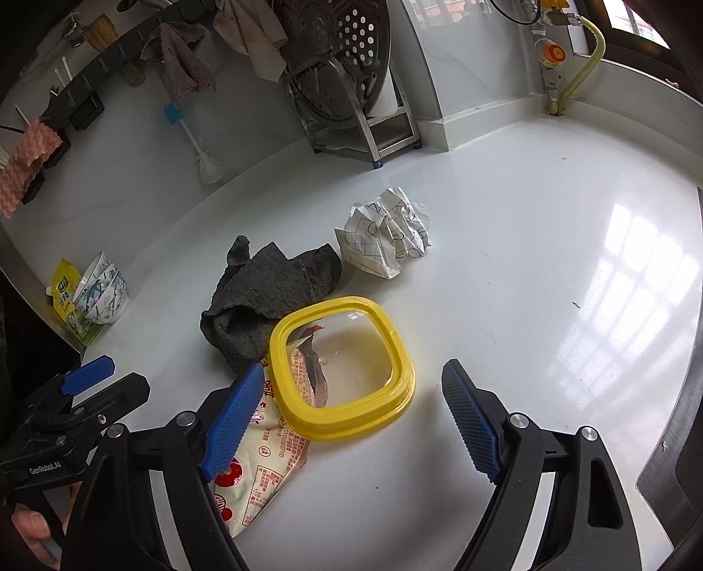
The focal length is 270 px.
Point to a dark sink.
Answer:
(677, 439)

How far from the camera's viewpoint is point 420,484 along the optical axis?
0.097 m

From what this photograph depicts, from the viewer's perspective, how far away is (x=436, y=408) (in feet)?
0.388

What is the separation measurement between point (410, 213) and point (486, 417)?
12.9cm

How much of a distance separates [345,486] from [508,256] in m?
0.169

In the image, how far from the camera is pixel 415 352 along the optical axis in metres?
0.142

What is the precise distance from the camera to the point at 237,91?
33.4cm

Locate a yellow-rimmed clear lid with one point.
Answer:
(343, 369)

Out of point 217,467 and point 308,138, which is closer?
point 217,467

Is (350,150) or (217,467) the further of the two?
(350,150)

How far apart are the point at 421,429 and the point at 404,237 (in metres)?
0.108

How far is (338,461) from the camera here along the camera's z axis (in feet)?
0.383

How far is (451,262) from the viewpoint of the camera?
0.173 metres

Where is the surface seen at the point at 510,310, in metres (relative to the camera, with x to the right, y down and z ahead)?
(0.089, 0.006, 0.135)

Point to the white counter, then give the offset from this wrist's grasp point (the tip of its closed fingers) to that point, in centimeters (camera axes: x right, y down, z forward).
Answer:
[527,272], offset (11.0, -5.3, 1.6)

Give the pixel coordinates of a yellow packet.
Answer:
(66, 294)

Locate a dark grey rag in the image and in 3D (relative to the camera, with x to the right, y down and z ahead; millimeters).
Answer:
[268,299], at (-53, 0, 165)

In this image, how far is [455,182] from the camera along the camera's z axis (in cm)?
23.6

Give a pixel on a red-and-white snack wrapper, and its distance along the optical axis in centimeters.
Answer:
(259, 466), 10.1 centimeters

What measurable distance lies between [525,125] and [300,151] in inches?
15.91

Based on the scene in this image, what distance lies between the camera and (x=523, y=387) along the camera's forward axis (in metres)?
0.107

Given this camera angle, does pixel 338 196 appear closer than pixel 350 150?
Yes

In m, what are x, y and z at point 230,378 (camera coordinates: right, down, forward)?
(-0.089, 0.057, 0.175)
